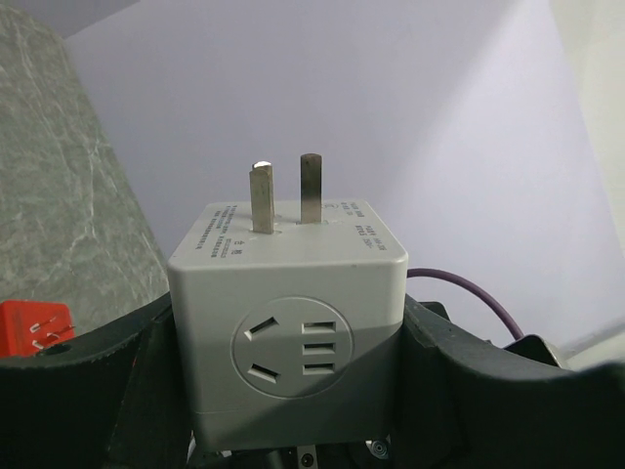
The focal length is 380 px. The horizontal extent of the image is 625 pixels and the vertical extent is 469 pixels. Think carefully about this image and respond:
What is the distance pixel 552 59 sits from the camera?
719 mm

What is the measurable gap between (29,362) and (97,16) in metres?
0.83

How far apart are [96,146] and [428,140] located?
59.6 cm

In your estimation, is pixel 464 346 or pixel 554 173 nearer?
pixel 464 346

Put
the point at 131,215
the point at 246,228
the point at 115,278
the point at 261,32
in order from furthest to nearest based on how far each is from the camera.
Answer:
the point at 261,32
the point at 131,215
the point at 115,278
the point at 246,228

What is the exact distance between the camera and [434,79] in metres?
0.72

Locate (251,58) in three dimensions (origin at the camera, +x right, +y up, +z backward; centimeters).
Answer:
(-11.2, 33.5, -71.2)

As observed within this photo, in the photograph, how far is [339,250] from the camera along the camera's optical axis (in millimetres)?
96

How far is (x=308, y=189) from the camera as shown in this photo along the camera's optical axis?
0.371ft

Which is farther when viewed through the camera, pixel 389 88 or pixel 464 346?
pixel 389 88

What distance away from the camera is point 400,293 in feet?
0.31

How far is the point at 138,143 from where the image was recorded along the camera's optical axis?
723 millimetres

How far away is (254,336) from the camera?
0.09 m

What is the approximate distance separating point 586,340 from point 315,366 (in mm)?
904

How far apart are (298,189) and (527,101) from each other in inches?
18.56

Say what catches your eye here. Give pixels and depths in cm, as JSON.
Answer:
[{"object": "white cube", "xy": [293, 264], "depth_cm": 8.8}]

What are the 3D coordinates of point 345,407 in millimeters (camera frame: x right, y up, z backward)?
(9, -46, -103)

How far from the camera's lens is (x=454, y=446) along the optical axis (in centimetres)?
6.6
